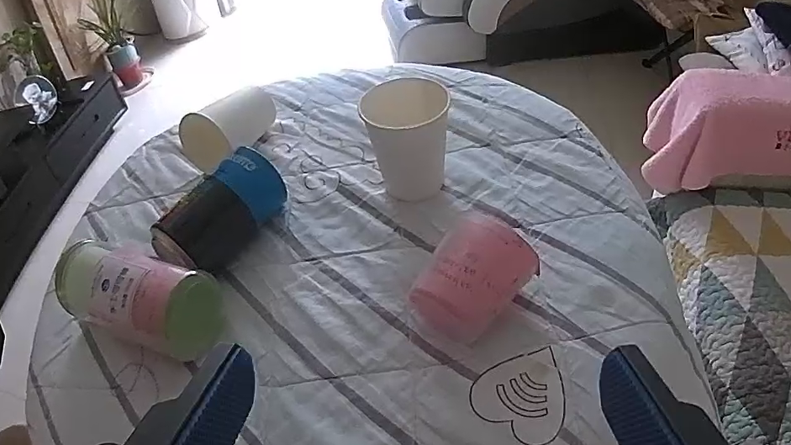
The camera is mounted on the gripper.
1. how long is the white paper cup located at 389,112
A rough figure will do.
roughly 104 millimeters
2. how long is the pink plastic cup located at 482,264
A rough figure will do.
roughly 84 millimeters
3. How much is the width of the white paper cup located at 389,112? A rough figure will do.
roughly 59 millimeters
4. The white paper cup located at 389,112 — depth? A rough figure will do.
roughly 426 millimeters
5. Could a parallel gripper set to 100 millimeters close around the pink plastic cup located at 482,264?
yes
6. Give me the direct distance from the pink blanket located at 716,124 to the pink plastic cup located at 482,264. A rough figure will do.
roughly 681 millimeters
